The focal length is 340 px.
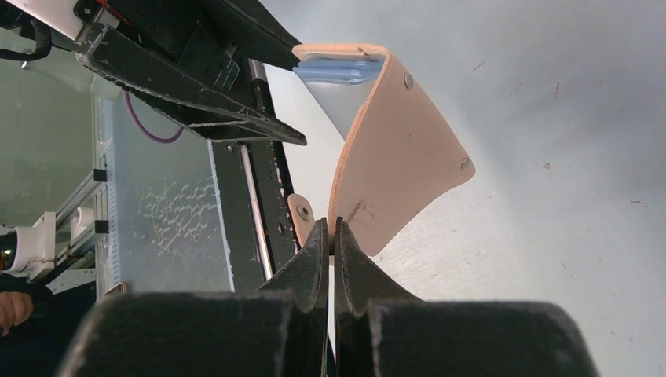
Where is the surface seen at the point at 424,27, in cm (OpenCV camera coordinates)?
(8.7, -15.8, 33.2)

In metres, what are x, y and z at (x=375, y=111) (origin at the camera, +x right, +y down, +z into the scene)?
(0.015, -0.030, 0.132)

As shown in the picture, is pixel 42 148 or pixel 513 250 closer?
pixel 513 250

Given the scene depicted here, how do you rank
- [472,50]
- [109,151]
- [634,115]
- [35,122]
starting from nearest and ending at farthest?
[634,115], [472,50], [109,151], [35,122]

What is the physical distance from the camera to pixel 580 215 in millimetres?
239

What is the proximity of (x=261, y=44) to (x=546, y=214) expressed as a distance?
237 mm

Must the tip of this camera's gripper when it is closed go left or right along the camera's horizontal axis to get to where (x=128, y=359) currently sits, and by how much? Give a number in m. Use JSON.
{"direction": "left", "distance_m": 0.017}

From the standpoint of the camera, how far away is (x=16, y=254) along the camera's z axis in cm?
80.3

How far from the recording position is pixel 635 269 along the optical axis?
0.716 feet

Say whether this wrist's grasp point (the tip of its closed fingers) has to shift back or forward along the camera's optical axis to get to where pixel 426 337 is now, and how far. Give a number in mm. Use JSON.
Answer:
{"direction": "back", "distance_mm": 119}

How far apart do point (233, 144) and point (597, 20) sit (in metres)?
0.416

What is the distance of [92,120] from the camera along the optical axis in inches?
34.27

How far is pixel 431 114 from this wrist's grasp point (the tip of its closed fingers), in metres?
0.070

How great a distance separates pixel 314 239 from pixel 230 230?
0.378 m

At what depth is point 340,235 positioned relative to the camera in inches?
4.80

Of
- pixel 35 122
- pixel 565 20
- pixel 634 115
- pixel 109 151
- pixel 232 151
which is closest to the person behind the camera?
pixel 634 115

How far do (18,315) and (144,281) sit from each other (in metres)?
0.458

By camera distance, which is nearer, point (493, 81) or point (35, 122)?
point (493, 81)

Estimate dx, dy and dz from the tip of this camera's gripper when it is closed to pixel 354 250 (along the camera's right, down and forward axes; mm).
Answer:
(7, 3, -43)

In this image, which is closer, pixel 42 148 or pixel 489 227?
pixel 489 227

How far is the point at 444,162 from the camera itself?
18.1 centimetres

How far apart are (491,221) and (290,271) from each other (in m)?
0.231

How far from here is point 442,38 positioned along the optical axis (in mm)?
319

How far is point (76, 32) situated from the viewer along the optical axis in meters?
0.170

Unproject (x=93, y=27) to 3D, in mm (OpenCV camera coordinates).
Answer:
(-117, -78, 161)

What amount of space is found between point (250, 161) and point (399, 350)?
0.456m

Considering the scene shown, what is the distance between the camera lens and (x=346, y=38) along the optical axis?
390 mm
